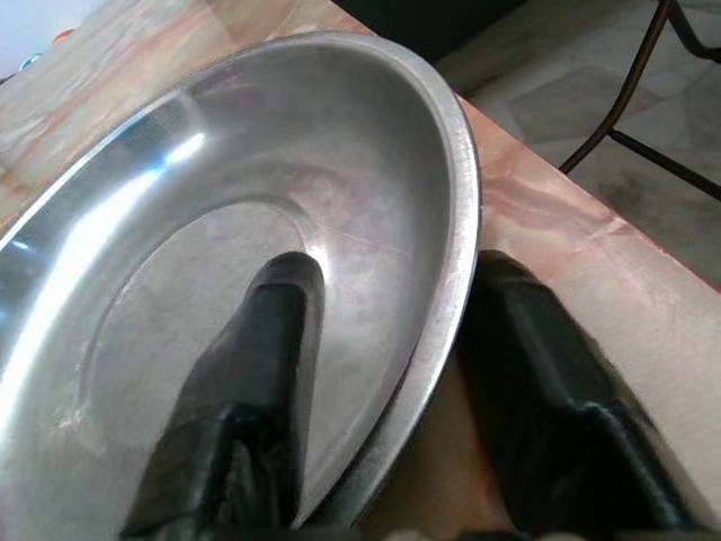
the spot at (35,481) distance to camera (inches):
5.5
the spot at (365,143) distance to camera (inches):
5.6
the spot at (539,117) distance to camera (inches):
37.3
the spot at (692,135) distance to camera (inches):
33.6
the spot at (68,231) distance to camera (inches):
7.5
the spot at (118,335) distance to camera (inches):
6.5
